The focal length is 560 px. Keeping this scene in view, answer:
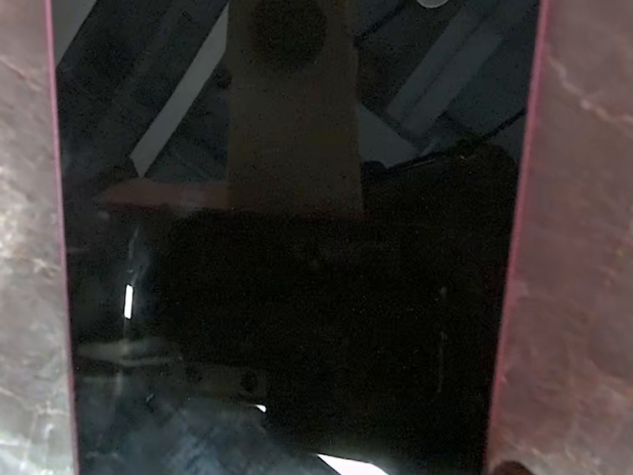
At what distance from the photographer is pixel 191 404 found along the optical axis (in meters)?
0.10

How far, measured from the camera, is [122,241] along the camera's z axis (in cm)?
9.2

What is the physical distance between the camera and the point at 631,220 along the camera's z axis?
0.10 metres

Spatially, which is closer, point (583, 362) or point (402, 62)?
point (402, 62)

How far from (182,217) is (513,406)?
2.58 inches

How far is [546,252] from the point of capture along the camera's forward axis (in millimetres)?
102

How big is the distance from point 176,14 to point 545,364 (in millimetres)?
82

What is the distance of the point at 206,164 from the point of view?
88mm

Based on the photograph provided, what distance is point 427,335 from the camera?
0.10 m

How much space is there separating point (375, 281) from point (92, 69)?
0.06 meters

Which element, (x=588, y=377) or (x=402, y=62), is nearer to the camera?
(x=402, y=62)

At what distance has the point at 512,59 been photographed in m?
0.09

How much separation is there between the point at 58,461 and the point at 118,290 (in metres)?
0.04

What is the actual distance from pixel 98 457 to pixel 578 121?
99 millimetres

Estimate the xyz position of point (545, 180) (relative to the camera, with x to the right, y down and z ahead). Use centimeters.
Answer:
(3.5, -0.9, 9.8)

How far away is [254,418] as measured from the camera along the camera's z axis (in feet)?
0.34

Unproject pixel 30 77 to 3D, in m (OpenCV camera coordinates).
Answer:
(-0.049, -0.025, 0.087)

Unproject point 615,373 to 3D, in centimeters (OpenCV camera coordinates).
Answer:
(4.8, 2.0, 10.9)

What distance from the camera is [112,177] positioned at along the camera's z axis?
88 millimetres

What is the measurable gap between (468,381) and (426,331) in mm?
11
